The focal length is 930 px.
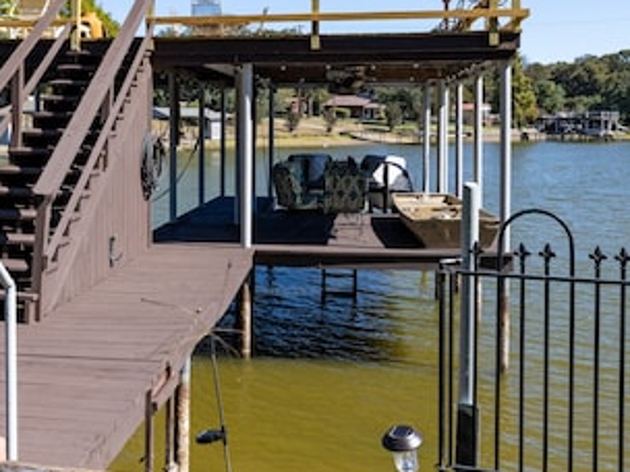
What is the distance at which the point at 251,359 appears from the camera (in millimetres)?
12902

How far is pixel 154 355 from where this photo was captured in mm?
6883

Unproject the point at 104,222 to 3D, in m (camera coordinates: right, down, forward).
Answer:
(-2.25, -0.14, 9.82)

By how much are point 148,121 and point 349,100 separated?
196 ft

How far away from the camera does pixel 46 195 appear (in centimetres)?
778

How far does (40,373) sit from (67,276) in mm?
2238

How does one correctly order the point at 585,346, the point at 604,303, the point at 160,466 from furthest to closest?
the point at 604,303, the point at 585,346, the point at 160,466

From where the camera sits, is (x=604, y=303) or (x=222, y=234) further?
(x=604, y=303)

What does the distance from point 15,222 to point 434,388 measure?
5.72 m

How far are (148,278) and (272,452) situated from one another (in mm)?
2262

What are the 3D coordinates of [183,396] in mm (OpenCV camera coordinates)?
(-976, 1184, 6914)

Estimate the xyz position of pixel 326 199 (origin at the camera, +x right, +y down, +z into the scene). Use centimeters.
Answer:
(17, -58, 1480)

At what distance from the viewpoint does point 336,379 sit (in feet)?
39.7

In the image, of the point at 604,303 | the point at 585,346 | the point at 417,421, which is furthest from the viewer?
the point at 604,303

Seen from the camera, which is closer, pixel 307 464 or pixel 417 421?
pixel 307 464

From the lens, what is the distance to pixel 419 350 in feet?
45.5

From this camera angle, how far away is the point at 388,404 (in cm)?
1107

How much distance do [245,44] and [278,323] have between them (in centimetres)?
530

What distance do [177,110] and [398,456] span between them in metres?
12.6

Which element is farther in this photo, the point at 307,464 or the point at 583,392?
the point at 583,392

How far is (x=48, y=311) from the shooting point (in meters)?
8.06

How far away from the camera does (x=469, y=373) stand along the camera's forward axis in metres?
4.39

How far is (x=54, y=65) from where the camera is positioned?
1183cm
